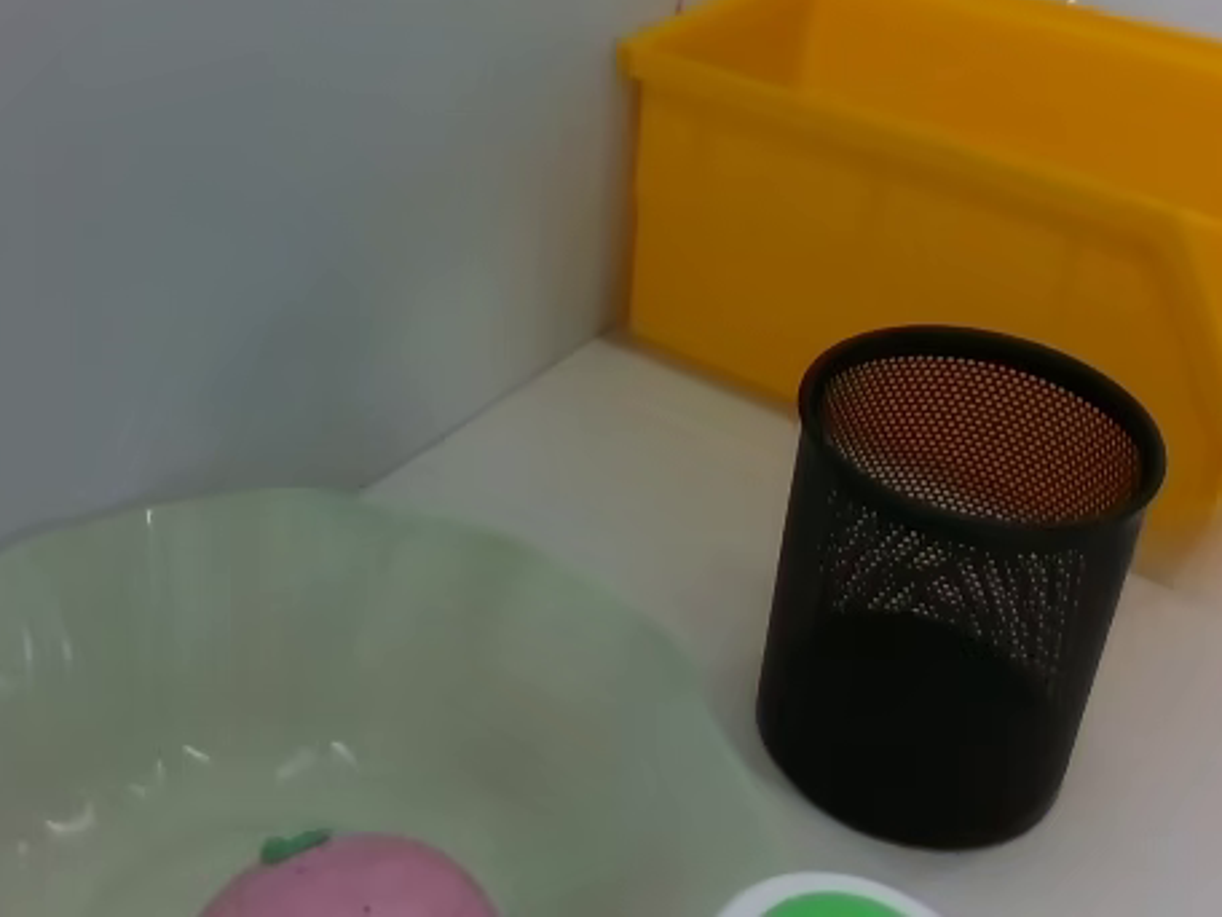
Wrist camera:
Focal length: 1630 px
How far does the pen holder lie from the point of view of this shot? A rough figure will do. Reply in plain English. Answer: Roughly 14 inches from the viewpoint.
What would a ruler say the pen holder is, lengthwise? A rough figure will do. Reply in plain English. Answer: That's around 5 inches.
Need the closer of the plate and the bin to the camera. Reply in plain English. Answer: The plate is closer to the camera.
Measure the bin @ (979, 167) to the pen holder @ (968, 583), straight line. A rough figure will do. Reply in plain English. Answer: The distance is about 6 inches.
